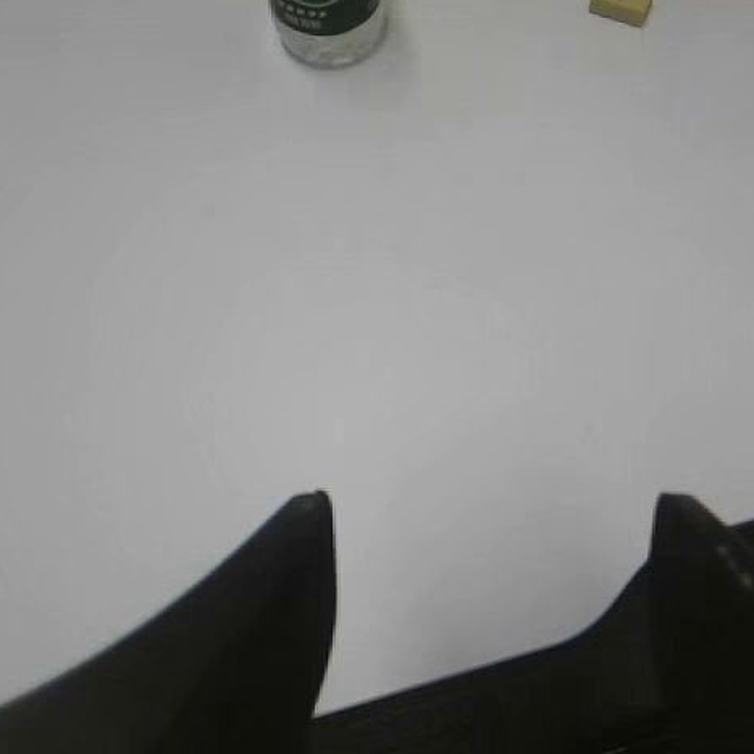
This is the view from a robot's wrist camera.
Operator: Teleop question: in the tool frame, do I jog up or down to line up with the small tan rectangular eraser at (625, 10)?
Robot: up
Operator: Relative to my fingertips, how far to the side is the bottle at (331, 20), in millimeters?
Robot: left by 75 mm
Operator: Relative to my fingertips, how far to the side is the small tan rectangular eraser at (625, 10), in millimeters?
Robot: right by 79 mm
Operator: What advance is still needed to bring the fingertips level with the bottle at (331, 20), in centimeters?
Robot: about 32.7 cm
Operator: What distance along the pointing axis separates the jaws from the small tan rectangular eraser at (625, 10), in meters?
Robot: about 0.374 m
